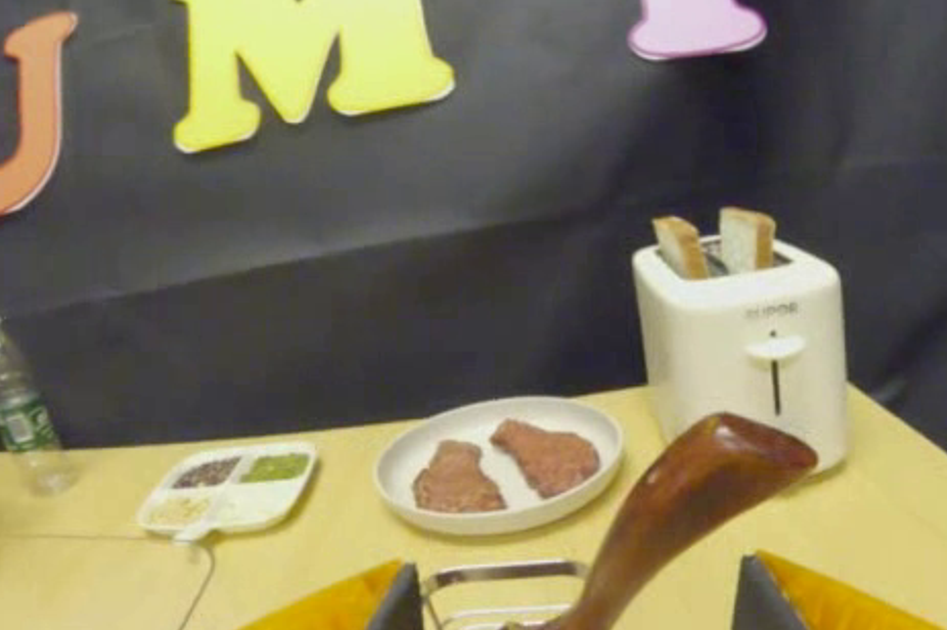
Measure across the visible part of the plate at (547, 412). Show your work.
Physical size ≈ 20.3 cm
Edges: (379, 487), (621, 446)
Size in the image = √((621 − 379)² + (487 − 446)²) = 245 px
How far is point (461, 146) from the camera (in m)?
0.716
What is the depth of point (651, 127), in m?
0.722
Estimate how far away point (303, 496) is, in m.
0.516
